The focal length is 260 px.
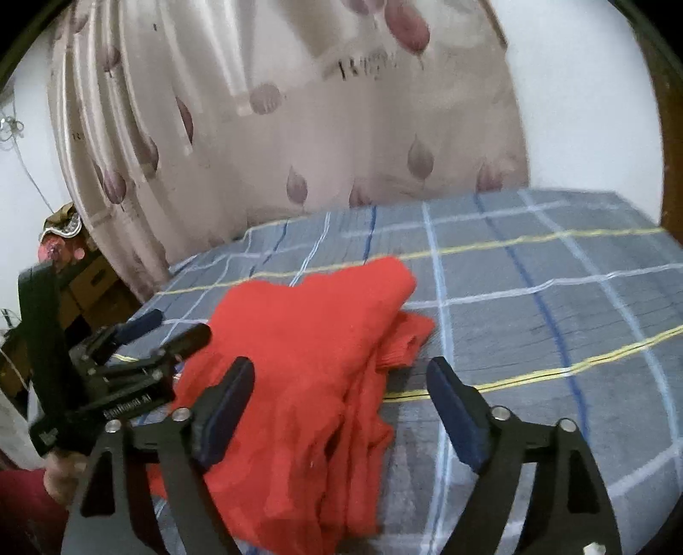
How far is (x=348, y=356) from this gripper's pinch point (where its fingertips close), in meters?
0.026

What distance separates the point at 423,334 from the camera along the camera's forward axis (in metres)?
0.212

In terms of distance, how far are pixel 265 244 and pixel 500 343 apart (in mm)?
515

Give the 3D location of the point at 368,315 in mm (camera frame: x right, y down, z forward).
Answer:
(19, 18, 179)

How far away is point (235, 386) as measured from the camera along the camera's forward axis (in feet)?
0.278

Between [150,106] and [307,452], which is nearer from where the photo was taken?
[307,452]

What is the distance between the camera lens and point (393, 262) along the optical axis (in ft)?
0.742

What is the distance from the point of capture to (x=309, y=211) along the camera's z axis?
610 millimetres

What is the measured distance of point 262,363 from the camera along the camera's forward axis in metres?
0.184

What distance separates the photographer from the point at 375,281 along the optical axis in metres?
0.209

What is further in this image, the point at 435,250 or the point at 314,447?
the point at 435,250

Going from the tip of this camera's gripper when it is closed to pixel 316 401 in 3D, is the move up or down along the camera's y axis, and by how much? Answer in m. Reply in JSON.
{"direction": "down", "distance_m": 0.021}

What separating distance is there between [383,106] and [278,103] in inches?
8.96

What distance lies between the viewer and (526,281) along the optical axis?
24.1 cm

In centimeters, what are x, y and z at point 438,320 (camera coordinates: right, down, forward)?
(9.6, 3.0, 24.4)

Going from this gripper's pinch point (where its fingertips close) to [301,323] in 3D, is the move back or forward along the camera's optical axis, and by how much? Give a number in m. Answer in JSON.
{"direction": "forward", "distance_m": 0.073}

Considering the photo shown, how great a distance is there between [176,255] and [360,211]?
629 millimetres

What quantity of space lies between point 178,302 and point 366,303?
1.528 feet

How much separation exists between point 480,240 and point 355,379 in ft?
0.976

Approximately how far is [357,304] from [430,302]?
114 mm

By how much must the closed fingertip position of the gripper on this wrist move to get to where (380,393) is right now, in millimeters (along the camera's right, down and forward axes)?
(25, 32, 32)

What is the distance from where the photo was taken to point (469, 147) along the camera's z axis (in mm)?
411

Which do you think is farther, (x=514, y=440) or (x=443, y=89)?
(x=443, y=89)

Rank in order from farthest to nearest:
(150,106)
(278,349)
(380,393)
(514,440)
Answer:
1. (150,106)
2. (278,349)
3. (380,393)
4. (514,440)

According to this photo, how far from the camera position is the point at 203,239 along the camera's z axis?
716 millimetres

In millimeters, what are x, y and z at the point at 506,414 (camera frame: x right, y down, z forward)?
(52, 39, 63)

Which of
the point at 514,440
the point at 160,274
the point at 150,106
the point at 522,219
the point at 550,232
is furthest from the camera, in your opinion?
the point at 160,274
